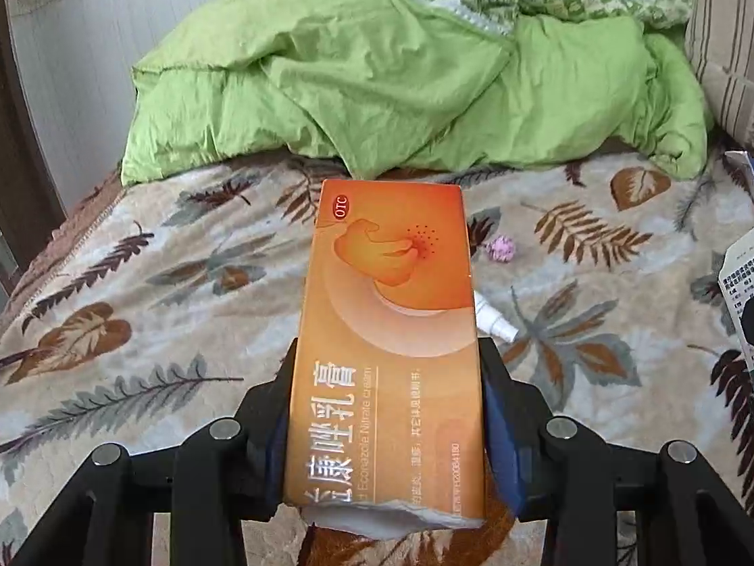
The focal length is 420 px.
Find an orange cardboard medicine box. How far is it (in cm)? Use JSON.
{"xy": [386, 454], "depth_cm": 8.4}
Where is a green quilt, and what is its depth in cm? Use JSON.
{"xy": [408, 54], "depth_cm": 57.3}
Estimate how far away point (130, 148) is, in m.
0.638
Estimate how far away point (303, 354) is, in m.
0.097
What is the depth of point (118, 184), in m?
0.650
